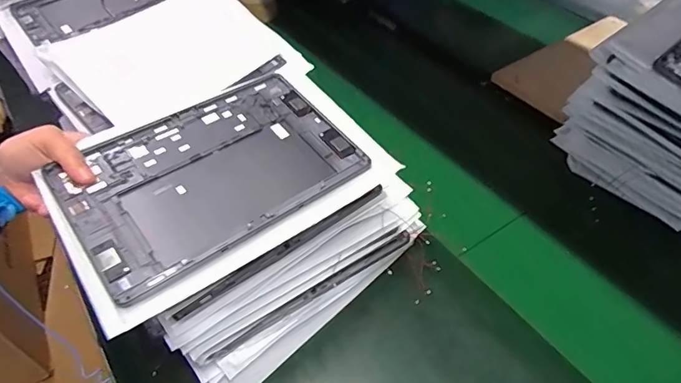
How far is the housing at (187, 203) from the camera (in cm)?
43.8
